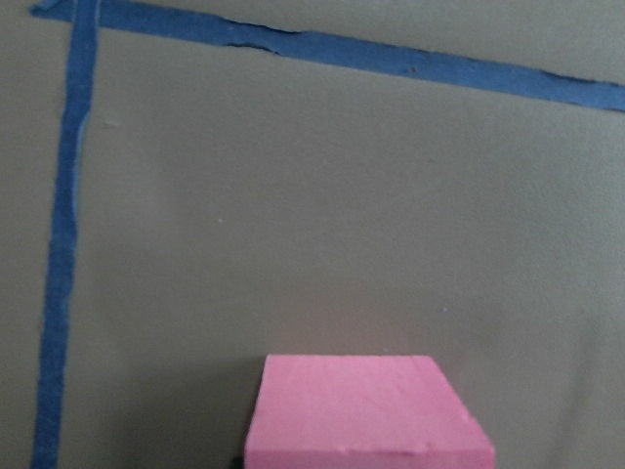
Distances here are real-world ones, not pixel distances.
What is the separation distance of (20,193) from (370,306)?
13.3cm

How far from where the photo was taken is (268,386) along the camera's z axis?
0.463ft

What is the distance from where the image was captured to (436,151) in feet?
0.539

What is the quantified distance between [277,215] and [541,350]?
114 millimetres

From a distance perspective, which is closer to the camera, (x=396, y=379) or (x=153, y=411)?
(x=396, y=379)

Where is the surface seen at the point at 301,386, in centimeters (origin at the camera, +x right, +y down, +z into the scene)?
(-0.4, 4.8, 14.2)

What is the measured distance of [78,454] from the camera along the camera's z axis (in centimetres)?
17.2

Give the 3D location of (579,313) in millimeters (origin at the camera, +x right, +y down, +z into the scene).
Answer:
(102, 31, 173)

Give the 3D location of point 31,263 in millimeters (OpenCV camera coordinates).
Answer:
(-102, 11, 163)

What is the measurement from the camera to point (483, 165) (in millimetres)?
166

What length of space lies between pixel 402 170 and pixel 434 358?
7.2 centimetres

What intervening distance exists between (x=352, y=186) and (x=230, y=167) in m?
0.044

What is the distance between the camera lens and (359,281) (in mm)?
168

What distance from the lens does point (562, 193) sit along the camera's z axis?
6.61 inches

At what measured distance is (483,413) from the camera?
6.92 inches

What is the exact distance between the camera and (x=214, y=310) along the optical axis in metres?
0.168

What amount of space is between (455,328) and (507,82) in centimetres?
9.2

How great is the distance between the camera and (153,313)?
0.548 ft

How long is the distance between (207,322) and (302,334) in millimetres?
36
